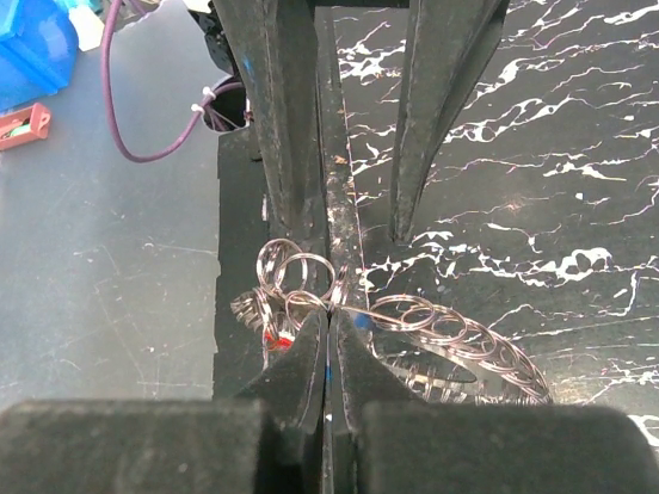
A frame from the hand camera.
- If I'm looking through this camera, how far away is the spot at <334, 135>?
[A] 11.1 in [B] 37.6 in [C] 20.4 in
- [C] 20.4 in
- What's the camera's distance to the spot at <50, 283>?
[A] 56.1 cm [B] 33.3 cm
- [A] 56.1 cm
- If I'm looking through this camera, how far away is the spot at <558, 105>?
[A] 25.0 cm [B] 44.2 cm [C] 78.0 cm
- [B] 44.2 cm
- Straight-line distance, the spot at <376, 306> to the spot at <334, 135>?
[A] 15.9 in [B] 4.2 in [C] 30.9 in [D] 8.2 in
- [D] 8.2 in
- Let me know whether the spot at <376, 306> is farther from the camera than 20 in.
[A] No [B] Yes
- [A] No
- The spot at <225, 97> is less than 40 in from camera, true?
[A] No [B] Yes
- [B] Yes
